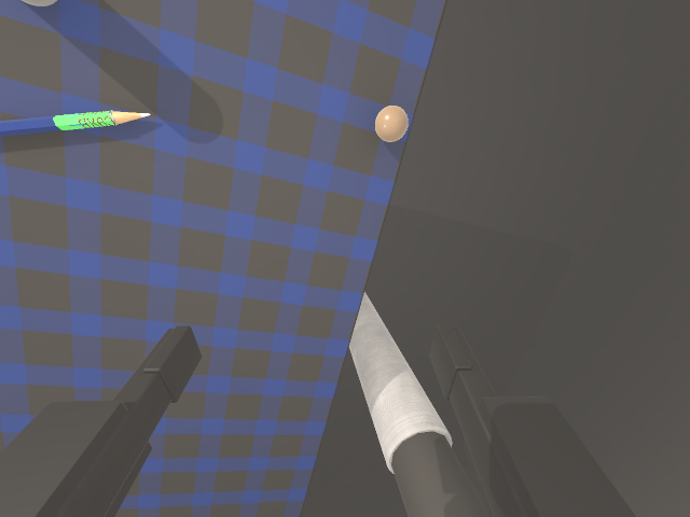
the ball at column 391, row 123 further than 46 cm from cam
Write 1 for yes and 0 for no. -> 0
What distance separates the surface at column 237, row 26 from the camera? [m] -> 0.19 m
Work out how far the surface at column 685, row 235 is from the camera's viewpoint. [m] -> 1.33 m
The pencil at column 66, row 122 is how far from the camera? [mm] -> 180 mm
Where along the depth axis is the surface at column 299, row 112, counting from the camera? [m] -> 0.21 m
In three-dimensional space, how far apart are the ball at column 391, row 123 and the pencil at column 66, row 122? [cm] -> 23 cm
